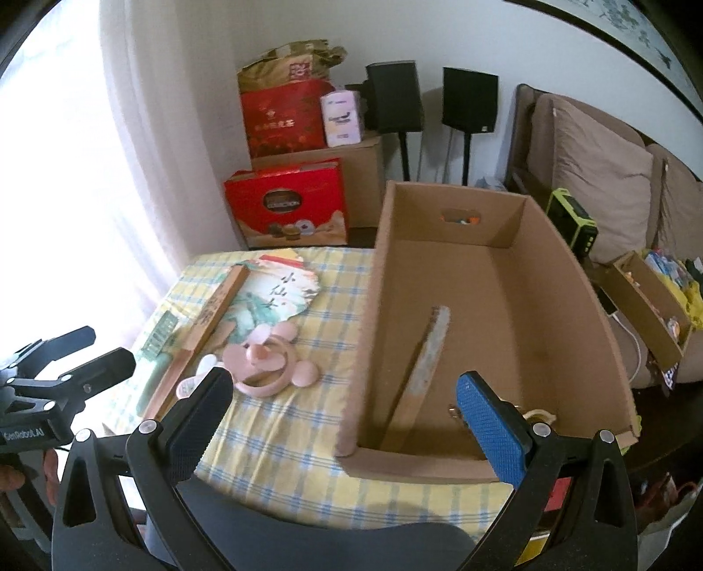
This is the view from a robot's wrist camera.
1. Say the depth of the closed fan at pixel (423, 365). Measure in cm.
27.5 cm.
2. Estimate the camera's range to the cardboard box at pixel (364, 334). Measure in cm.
19.5 cm.
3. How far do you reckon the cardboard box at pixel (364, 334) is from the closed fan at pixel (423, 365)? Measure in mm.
117 mm.
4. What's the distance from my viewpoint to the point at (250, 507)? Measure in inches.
7.4 in.
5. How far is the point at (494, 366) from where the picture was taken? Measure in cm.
27.2 cm.
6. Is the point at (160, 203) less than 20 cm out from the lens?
No.
